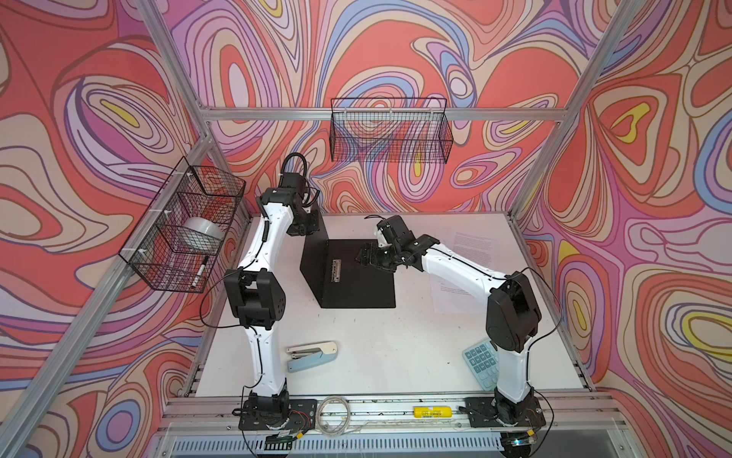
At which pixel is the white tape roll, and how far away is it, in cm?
(206, 234), 71.3 cm
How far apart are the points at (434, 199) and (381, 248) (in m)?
0.53
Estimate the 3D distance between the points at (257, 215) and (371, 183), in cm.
53.7
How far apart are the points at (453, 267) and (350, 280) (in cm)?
50.2
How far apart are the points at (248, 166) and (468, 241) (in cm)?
92.3
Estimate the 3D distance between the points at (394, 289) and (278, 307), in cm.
50.3
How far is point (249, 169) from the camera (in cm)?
109.7
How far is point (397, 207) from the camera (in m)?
1.27
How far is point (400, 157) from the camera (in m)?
1.08
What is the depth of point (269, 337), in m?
0.58
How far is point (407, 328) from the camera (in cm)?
90.6
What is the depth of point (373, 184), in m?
1.17
